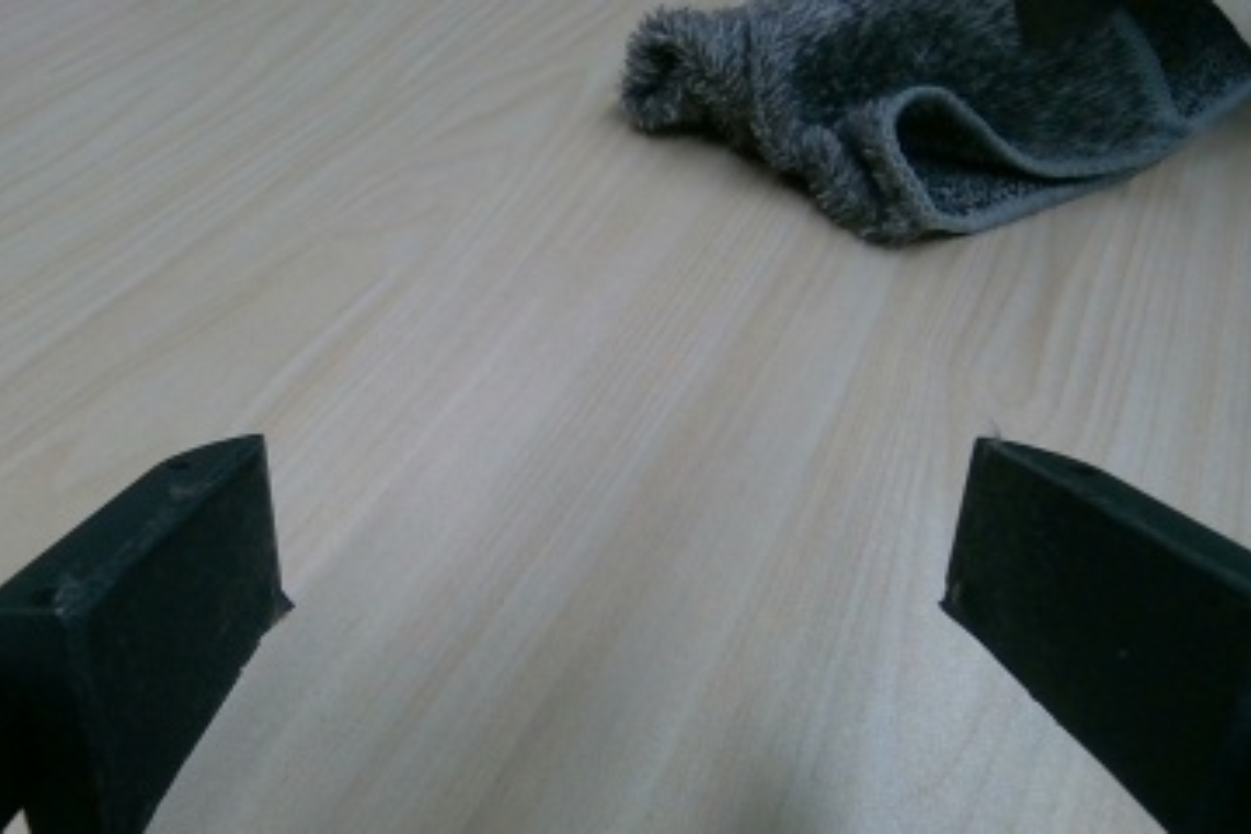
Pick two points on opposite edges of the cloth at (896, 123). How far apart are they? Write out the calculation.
Real size ≈ 17.0 cm
Opposite edges: (630, 123), (1207, 123)
Apparent size = 1207 - 630 = 577 px
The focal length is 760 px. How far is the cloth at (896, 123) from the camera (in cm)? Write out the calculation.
Distance = focal length * real size / apparent size = 760 * 17.0 / 577 = 22.4 cm
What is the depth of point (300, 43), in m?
0.303
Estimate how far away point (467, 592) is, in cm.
15.1
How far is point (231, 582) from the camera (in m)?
0.081
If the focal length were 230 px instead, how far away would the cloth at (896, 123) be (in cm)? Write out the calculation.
Distance = focal length * real size / apparent size = 230 * 17.0 / 577 = 6.8 cm
